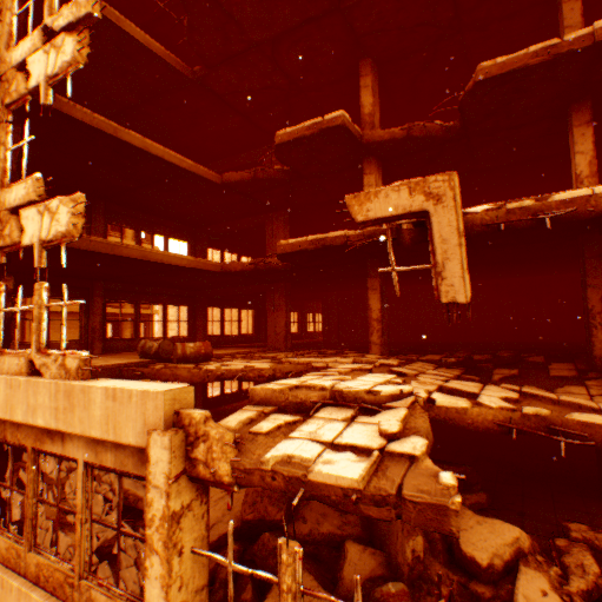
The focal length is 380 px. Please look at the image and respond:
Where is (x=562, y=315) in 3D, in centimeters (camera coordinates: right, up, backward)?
(1029, -55, -1472)

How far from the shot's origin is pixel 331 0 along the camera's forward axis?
9120 mm

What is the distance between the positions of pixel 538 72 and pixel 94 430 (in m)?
10.0

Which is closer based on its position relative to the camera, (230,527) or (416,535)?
(230,527)

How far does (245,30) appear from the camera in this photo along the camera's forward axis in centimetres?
997

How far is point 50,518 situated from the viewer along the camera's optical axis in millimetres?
6530

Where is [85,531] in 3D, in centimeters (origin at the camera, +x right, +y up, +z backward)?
(-292, -313, -519)

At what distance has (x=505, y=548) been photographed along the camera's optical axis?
5.12 metres

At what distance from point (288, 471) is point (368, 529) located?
309 cm

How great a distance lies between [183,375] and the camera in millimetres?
8841

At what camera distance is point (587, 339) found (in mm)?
8251

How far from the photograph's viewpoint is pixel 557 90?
803 centimetres

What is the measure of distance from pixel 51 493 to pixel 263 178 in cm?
1026

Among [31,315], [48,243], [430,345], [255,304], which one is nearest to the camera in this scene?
[48,243]

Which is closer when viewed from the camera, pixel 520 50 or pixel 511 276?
pixel 520 50

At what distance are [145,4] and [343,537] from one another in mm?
15969

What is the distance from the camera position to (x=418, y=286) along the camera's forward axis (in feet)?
57.7

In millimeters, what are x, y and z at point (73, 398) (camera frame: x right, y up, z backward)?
(-3107, -1335, -5208)

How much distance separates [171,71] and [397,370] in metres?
11.0

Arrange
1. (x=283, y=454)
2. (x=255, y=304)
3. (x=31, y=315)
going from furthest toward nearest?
(x=31, y=315)
(x=255, y=304)
(x=283, y=454)

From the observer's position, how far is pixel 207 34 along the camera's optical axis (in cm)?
1012

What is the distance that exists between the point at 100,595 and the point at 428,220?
650 cm

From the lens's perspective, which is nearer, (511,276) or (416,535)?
(416,535)
